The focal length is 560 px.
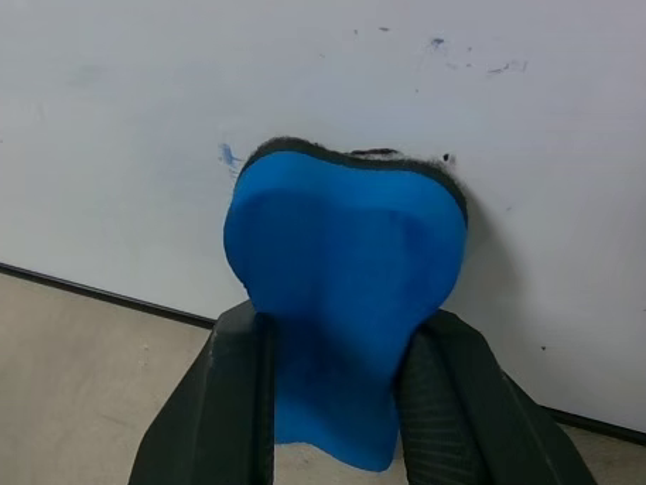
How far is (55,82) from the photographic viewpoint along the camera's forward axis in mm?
90

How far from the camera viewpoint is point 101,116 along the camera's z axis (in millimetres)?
93

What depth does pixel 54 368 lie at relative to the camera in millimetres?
128

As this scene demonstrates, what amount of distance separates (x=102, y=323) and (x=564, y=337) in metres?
0.10

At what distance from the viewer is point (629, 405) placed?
0.11m

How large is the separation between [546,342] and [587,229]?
0.090ft

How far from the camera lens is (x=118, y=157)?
0.10 m

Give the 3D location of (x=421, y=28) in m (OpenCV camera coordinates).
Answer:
(0.012, -0.026, 0.070)

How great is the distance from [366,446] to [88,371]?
69mm

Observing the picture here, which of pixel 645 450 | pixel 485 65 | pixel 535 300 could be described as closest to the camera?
pixel 485 65

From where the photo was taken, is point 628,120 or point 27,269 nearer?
point 628,120

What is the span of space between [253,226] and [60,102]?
0.144ft

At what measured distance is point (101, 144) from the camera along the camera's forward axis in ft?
0.32

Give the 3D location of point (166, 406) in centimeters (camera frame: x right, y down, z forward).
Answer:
(-2.0, 2.1, 7.0)

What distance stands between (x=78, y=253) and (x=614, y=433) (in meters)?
0.12

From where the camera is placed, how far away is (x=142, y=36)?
8.0cm

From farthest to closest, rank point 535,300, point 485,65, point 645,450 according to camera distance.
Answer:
point 645,450 → point 535,300 → point 485,65

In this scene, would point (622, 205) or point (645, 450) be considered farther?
point (645, 450)

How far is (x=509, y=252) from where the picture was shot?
0.297ft

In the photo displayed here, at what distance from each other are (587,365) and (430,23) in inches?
2.76

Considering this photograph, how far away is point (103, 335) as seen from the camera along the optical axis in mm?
130

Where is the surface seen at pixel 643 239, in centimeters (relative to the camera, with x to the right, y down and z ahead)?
(4.5, 0.0, 8.3)

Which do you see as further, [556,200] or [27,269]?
[27,269]
